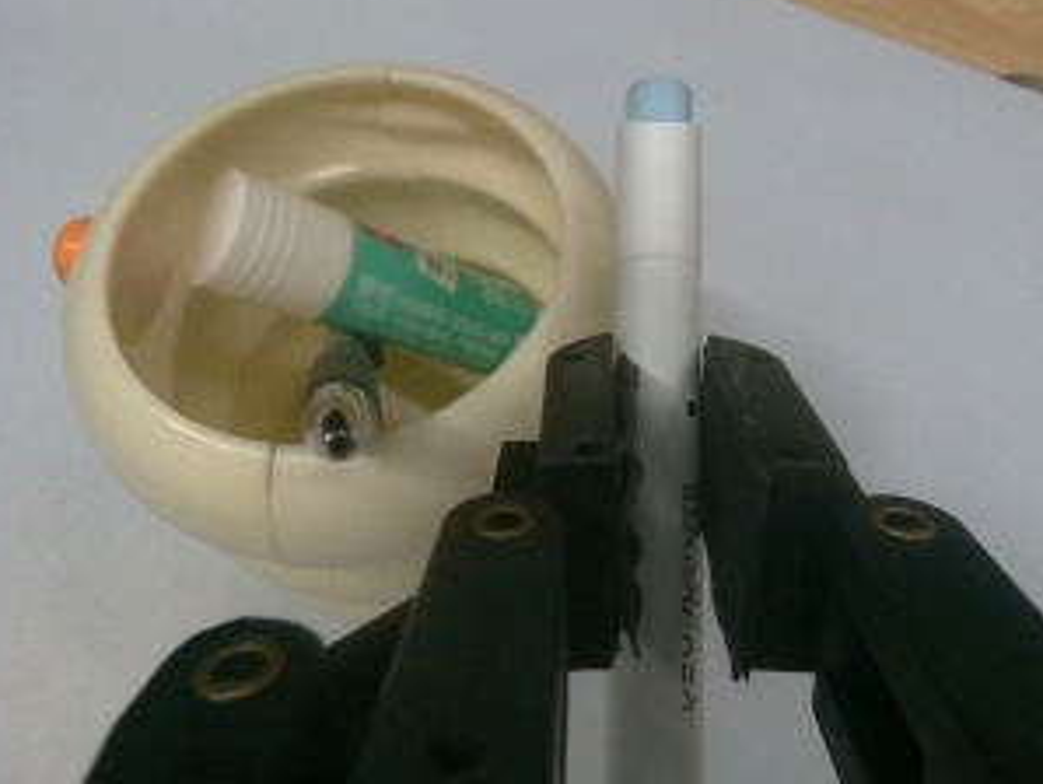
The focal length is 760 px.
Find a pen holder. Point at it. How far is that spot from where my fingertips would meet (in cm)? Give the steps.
Where the fingertips would meet: at (643, 408), depth ≈ 11.2 cm
Pen holder: at (400, 145), depth ≈ 17.0 cm
Ahead = object depth − fingertip depth = 17.0 − 11.2 = 5.8 cm
Right of the fingertips ≈ -5.0 cm
Down from the fingertips ≈ -5.5 cm
Straight-line distance = √(ahead² + right² + down²) = √(5.8² + (-5.0)² + (-5.5)²) = 9.4 cm
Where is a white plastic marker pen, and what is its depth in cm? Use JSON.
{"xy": [659, 229], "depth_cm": 9.7}
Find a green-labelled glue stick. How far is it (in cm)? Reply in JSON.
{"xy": [288, 257], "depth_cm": 15.4}
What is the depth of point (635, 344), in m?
0.096
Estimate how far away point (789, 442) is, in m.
0.077
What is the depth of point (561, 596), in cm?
6.2
